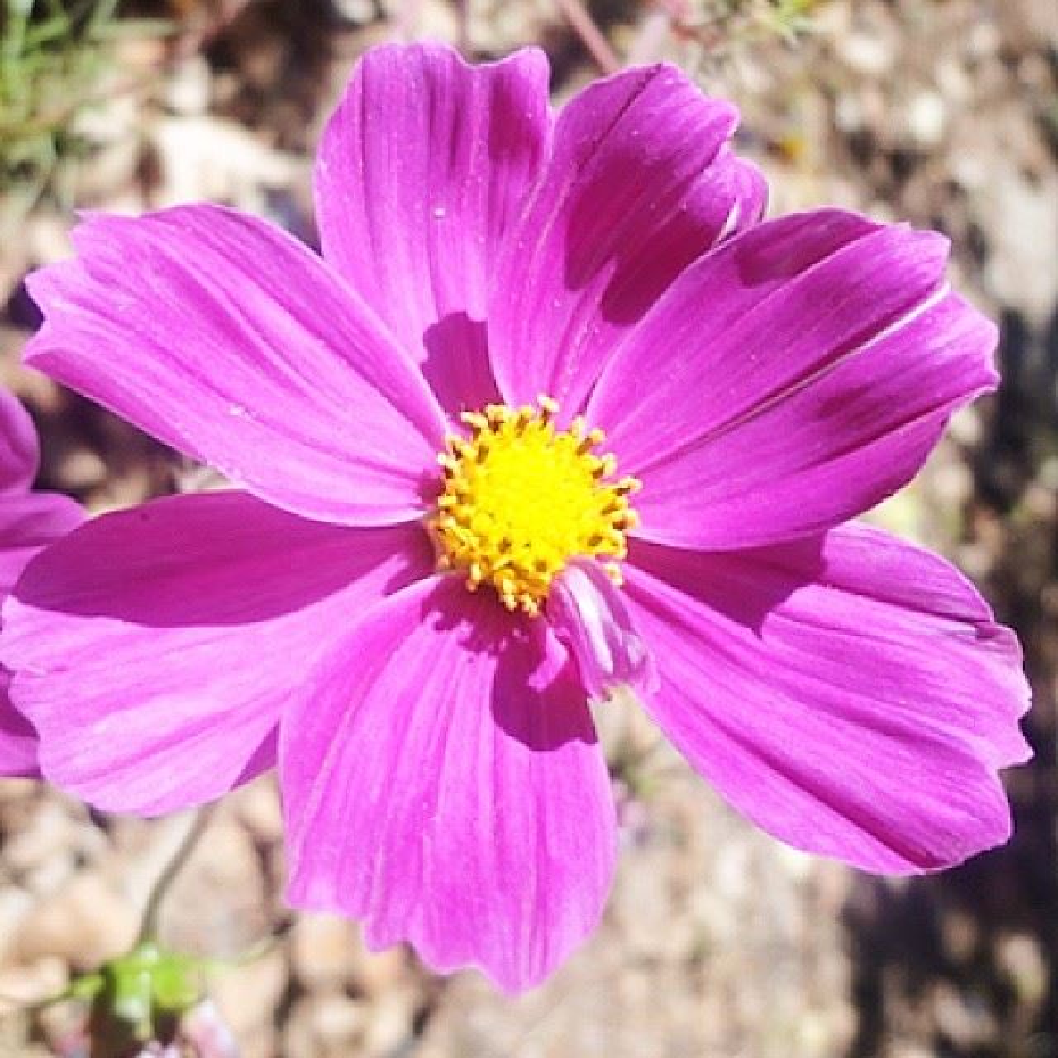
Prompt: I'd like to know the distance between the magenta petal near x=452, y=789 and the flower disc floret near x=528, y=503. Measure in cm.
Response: 2.3

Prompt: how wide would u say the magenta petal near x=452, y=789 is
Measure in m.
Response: 0.023

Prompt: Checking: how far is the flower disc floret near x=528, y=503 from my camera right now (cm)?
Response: 18.1

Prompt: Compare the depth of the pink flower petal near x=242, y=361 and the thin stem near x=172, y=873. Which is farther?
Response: thin stem

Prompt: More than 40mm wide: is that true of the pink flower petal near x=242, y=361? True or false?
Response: False

